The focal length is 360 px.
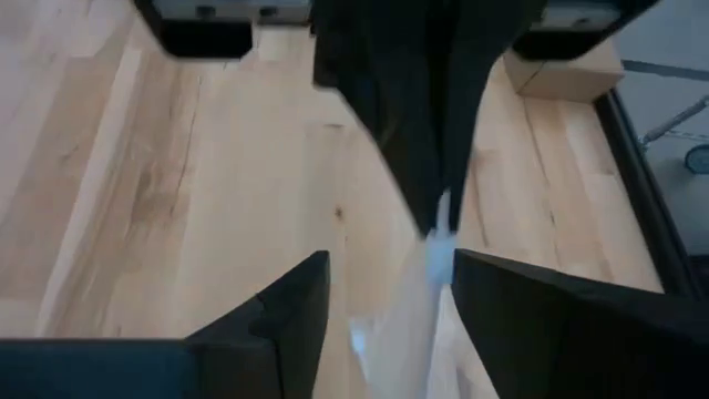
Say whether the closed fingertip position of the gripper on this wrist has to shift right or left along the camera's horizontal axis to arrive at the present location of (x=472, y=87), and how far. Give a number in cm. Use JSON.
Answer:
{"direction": "right", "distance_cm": 2.6}

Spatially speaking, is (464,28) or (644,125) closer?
(464,28)

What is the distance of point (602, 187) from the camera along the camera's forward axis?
39.1cm

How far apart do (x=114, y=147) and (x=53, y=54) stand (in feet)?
0.410

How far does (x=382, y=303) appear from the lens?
0.297 m

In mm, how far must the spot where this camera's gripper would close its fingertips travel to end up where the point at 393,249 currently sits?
212

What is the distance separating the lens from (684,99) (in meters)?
1.661

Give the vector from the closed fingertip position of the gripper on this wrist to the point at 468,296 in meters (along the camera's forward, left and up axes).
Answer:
(-0.017, -0.018, -0.006)

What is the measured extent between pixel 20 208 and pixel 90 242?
0.061m

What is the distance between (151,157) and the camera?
1.032ft

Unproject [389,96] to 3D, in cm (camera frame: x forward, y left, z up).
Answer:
(10.8, -1.0, 3.2)

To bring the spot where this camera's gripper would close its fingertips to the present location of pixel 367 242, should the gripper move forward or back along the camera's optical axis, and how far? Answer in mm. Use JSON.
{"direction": "forward", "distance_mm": 208}

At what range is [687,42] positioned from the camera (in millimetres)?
1884

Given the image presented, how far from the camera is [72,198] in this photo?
0.288 metres

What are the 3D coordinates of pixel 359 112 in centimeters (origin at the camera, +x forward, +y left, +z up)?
(13.8, -0.1, 3.4)

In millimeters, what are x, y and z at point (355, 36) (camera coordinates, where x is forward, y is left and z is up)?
(111, 0, 52)

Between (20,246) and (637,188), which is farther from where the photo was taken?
(637,188)

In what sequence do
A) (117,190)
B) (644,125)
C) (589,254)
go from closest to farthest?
1. (117,190)
2. (589,254)
3. (644,125)

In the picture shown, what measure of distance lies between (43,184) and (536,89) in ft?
1.635

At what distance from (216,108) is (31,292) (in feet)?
0.675

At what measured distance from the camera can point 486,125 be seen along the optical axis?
0.398 meters

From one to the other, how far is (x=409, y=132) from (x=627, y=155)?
41.1 cm

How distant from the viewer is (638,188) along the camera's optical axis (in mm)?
384

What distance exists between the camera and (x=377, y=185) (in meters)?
0.342

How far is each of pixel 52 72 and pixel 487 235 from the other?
43.7 centimetres

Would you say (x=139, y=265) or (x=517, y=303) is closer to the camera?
(x=517, y=303)

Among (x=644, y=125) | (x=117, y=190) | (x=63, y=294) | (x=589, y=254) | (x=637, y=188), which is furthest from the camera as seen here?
(x=644, y=125)
